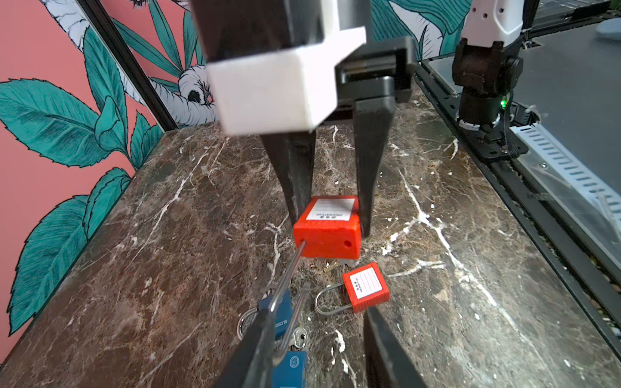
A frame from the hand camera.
Looking through the camera, the surface at <393, 151> is about 0.470 m away.
The surface at <419, 196> has a depth from the camera of 0.390 m.
Seen from the camera, of the surface at <610, 42> and the surface at <235, 252> the further one is the surface at <610, 42>.
The camera sees the surface at <57, 296> at a depth of 0.423 m.
The camera sees the surface at <469, 304> at a depth of 0.281 m.
